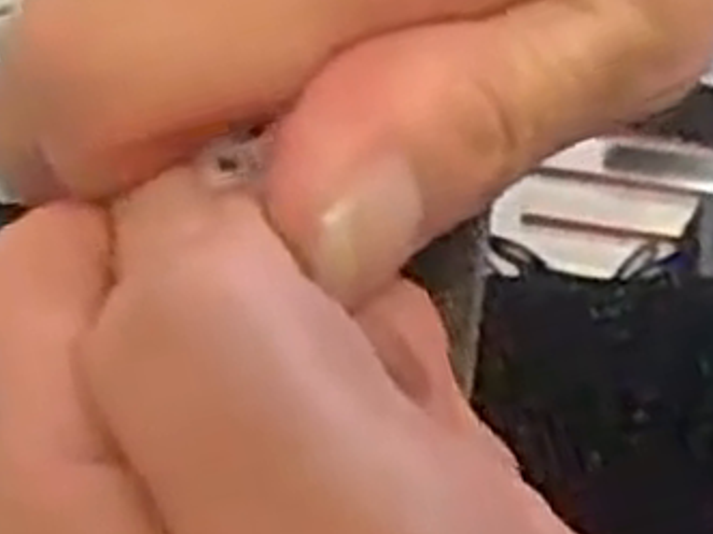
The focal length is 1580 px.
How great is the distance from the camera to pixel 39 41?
0.160 metres

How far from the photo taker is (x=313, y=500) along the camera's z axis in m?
0.131

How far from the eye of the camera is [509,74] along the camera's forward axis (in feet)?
0.552

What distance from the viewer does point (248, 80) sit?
0.157 m

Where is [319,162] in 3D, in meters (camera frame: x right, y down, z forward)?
(-0.004, -0.010, 0.155)

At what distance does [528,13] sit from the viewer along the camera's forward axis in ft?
0.560

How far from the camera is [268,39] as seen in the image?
15.6 centimetres

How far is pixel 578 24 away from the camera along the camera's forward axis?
173mm

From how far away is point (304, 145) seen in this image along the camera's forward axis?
156mm

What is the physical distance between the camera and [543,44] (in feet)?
0.562
